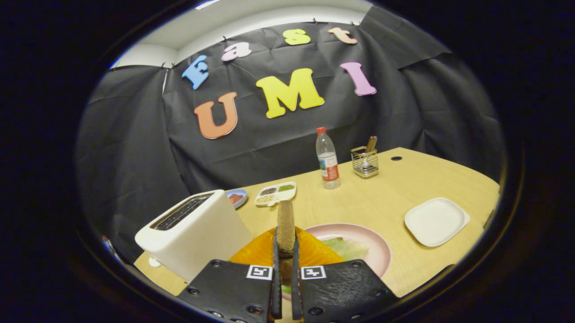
i need the depth for the surface at (366, 109)

78.7 centimeters

Let me know the depth of the surface at (212, 156).

82.1 centimeters

Is it the surface at (264, 263) or the surface at (234, 150) that's closer to the camera?

the surface at (264, 263)

How much is the distance from the surface at (355, 233) to the surface at (234, 150)?

80.8 centimeters

So how far away from us is the surface at (355, 233) in this picture?

22.3 centimeters

what depth is the surface at (304, 65) at

73.6 centimeters

